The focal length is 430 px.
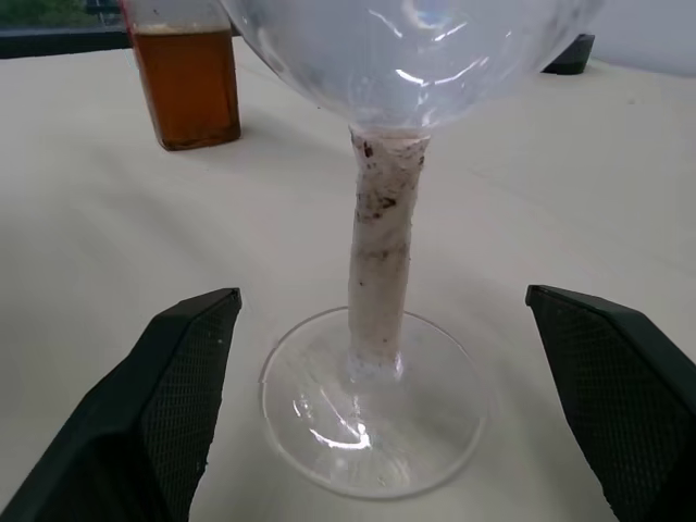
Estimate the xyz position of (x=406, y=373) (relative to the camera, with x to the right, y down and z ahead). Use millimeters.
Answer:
(20, 35, 133)

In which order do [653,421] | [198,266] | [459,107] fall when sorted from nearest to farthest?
[653,421] < [459,107] < [198,266]

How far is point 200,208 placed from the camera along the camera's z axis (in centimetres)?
22.4

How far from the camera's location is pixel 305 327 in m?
0.149

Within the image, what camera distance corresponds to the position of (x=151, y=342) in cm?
6.8

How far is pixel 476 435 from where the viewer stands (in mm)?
116

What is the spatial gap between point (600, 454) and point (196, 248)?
0.550 feet

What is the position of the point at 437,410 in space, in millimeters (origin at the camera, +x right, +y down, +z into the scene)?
(27, 43, 123)

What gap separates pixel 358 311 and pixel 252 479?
4.9cm

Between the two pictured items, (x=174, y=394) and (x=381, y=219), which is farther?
(x=381, y=219)

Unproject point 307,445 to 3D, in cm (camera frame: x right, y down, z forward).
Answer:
(-0.9, 4.9, 11.4)

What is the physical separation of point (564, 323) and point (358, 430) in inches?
2.45

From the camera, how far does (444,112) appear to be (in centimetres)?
8.1

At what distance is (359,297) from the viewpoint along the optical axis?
4.10 inches

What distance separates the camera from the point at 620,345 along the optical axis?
0.226 feet

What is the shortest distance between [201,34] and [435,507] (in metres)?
0.275

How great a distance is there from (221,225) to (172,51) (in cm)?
12.7

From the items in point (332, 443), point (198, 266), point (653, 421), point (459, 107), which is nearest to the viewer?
point (653, 421)

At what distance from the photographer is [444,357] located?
137mm

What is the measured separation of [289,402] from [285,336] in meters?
0.026

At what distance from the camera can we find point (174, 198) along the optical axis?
234 mm

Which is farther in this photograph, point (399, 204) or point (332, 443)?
point (332, 443)
